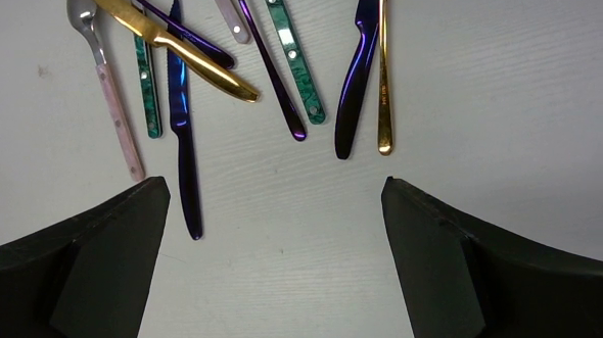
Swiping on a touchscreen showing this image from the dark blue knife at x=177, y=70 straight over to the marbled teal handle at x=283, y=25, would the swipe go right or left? right
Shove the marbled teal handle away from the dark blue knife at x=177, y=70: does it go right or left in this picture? right
